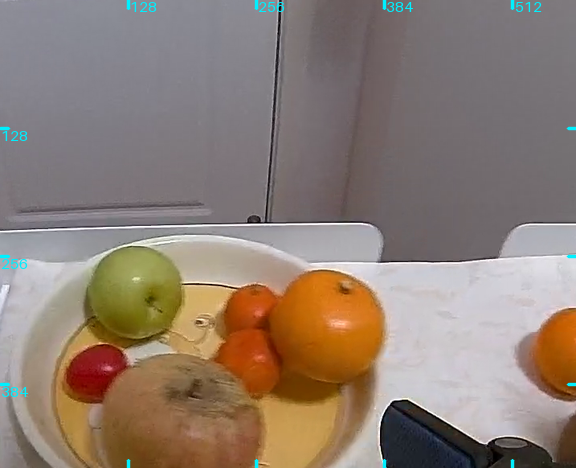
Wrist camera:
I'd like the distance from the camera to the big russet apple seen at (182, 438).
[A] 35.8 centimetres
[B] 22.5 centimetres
[B] 22.5 centimetres

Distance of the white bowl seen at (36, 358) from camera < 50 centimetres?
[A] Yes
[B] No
[A] Yes

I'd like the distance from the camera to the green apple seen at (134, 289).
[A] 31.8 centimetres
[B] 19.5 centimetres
[A] 31.8 centimetres

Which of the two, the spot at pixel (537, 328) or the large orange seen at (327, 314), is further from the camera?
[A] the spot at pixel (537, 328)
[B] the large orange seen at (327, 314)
[A] the spot at pixel (537, 328)

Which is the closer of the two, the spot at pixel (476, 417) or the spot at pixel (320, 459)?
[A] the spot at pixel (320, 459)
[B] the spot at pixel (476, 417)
[A] the spot at pixel (320, 459)

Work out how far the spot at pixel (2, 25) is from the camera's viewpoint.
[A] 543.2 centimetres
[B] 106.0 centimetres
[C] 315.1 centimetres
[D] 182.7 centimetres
[B] 106.0 centimetres

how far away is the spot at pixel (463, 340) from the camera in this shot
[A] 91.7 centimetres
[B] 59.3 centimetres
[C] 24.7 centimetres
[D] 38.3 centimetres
[D] 38.3 centimetres

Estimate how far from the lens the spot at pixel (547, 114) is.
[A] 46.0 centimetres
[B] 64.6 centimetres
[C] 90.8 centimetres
[B] 64.6 centimetres

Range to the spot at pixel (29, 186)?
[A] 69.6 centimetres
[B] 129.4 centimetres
[B] 129.4 centimetres

